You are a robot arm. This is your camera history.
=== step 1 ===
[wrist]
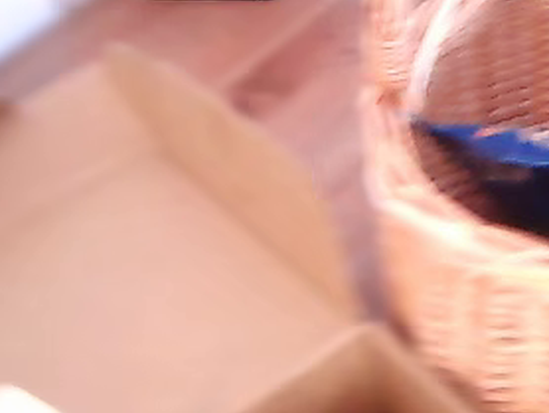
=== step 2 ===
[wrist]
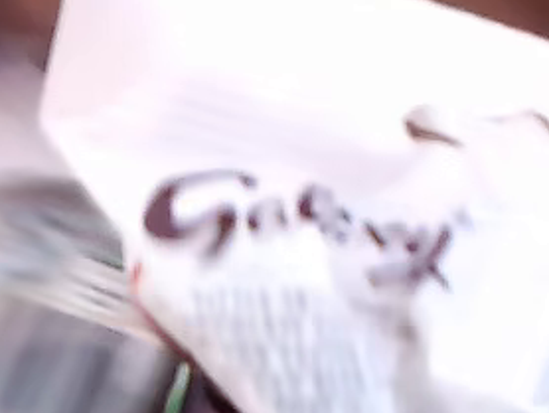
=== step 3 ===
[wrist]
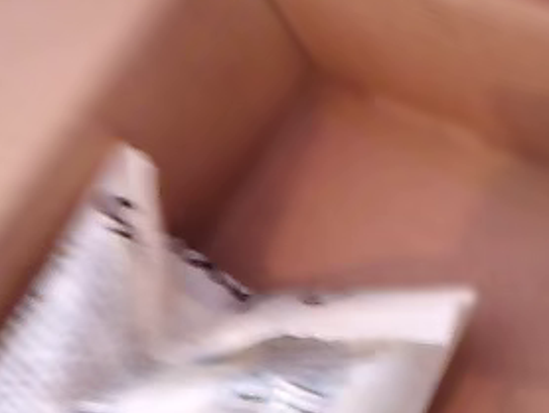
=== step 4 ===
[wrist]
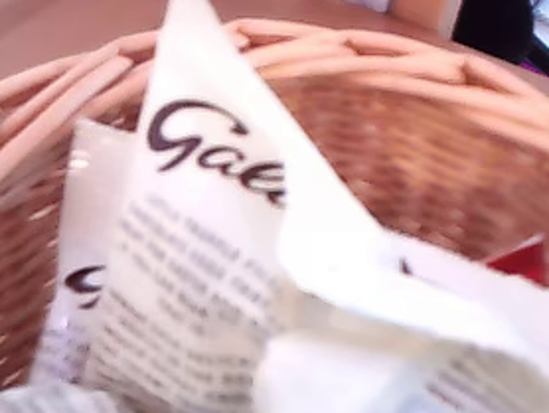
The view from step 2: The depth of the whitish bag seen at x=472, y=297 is 13 centimeters.
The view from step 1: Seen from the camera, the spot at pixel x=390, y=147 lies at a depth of 34 centimeters.
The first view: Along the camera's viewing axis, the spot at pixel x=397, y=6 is 35 centimeters out.
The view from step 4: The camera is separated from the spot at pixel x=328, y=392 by 10 centimeters.
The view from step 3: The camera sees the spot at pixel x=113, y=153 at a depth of 21 centimeters.
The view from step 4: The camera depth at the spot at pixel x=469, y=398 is 9 centimeters.
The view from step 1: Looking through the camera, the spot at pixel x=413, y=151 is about 34 centimeters away.
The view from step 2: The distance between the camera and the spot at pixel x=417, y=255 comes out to 13 centimeters.
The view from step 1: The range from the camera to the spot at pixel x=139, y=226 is 45 centimeters.
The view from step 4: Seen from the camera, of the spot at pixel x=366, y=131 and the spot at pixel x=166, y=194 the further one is the spot at pixel x=366, y=131.
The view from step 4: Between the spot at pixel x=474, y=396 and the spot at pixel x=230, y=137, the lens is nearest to the spot at pixel x=474, y=396.
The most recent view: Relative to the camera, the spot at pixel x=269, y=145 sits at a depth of 13 centimeters.
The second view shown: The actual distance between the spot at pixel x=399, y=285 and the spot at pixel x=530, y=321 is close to 2 centimeters.
